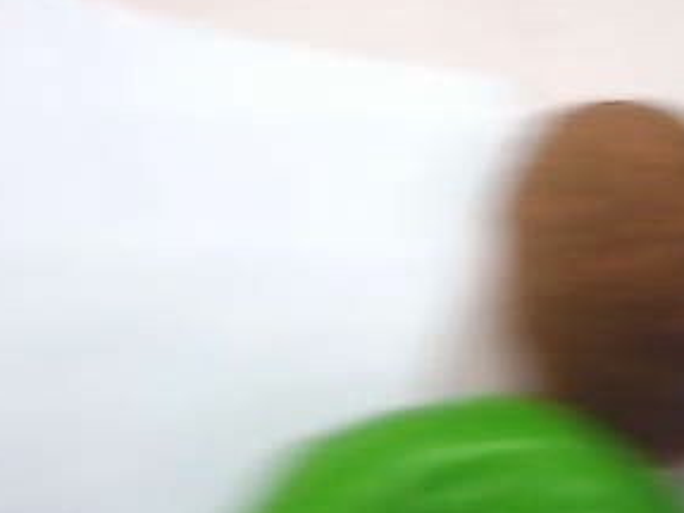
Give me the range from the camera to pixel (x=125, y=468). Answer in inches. 8 inches.
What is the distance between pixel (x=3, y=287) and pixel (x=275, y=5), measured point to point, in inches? 4 inches.
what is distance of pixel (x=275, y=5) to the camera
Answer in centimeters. 28 centimeters.
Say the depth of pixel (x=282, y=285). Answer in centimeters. 23 centimeters.
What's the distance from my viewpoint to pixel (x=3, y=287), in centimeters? 24 centimeters.
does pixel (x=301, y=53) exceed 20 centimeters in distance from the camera Yep.
